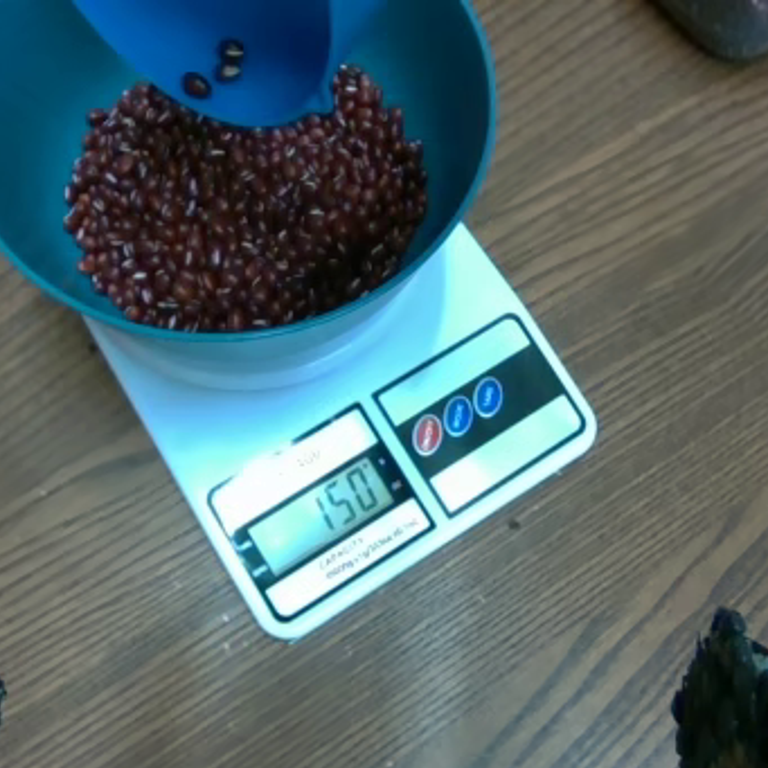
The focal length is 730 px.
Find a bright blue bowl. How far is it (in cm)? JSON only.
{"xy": [39, 68], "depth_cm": 25.3}
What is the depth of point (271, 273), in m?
0.26
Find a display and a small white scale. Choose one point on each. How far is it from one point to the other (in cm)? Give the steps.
Display: at (347, 498), depth ≈ 27.5 cm
Small white scale: at (347, 451), depth ≈ 27.9 cm
Gap across the image ≈ 1.8 cm
Depth gap = 27.9 - 27.5 = 0.4 cm
Total distance = √(gap across the image² + depth gap²) = √(1.8² + 0.4²) = 1.8 cm
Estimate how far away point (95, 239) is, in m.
0.26
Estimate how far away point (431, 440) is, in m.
0.28
